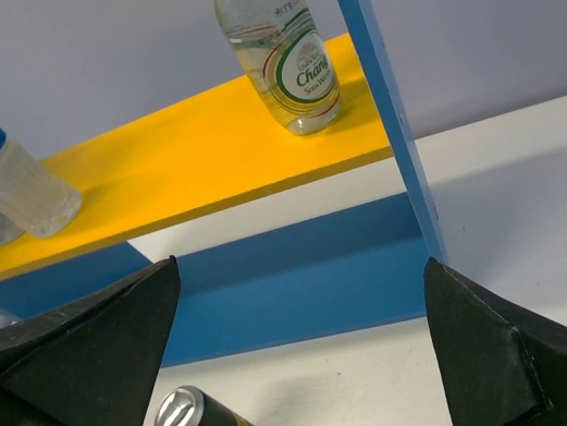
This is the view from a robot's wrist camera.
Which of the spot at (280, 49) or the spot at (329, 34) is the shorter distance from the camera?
the spot at (280, 49)
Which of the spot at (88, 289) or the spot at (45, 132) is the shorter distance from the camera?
the spot at (88, 289)
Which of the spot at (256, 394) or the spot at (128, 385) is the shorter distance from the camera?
the spot at (128, 385)
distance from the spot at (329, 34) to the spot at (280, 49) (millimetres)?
around 317 millimeters
